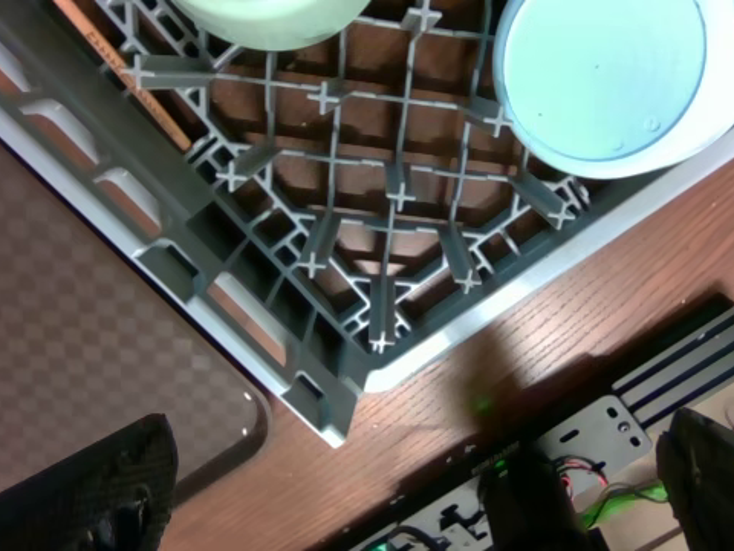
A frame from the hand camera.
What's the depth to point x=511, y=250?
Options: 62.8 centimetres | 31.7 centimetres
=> 31.7 centimetres
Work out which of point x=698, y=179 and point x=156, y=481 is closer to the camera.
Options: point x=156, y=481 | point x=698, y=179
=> point x=156, y=481
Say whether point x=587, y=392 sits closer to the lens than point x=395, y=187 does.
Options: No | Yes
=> No
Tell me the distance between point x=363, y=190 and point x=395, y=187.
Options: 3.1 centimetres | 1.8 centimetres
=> 3.1 centimetres
